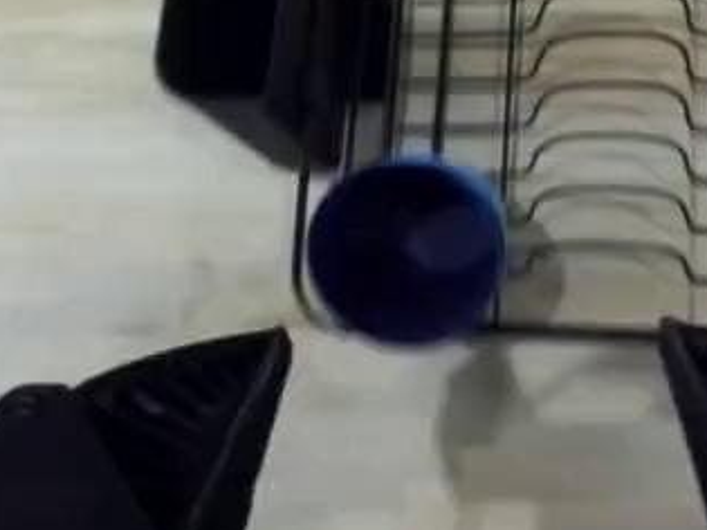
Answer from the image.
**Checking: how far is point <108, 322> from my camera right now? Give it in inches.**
Close to 19in.

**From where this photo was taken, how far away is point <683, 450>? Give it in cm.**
Approximately 40cm.

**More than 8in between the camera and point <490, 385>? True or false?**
true

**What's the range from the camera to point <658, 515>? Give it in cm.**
Point <658, 515> sits about 39cm away.

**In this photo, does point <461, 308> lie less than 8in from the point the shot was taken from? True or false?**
false

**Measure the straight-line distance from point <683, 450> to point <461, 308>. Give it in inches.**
Close to 5in.

